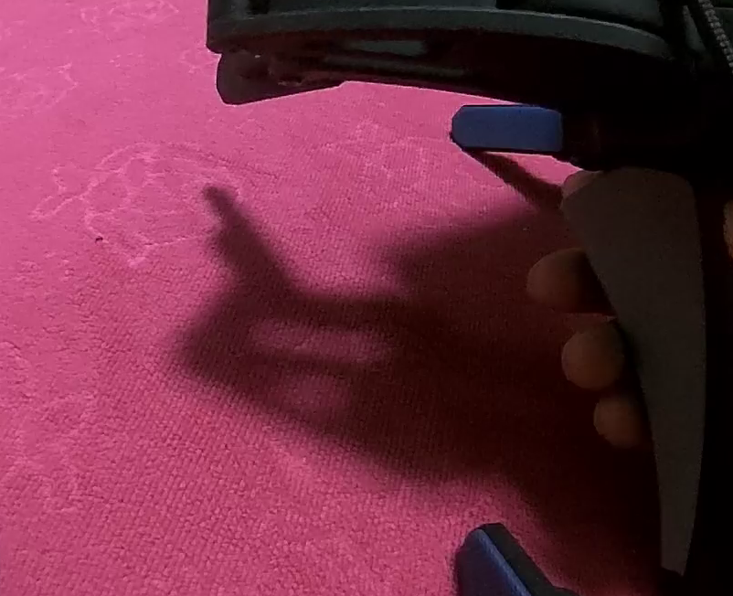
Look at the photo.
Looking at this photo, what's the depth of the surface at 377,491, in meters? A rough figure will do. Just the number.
0.12
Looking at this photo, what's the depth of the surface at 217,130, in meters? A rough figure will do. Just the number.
0.21
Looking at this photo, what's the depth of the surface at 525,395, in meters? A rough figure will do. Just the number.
0.15
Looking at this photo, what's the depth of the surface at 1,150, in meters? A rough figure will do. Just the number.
0.18
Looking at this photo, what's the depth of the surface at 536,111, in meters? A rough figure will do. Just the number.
0.19
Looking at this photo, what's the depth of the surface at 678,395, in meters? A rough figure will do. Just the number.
0.10
